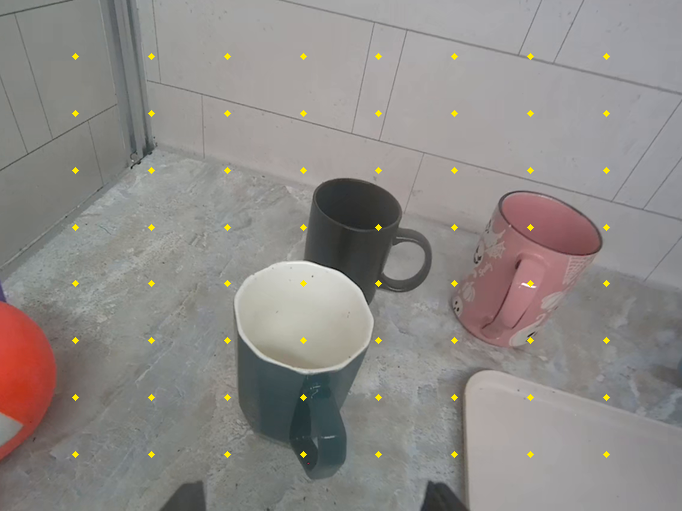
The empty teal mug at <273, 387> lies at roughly 24 cm from the camera.
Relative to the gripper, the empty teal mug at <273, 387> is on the left.
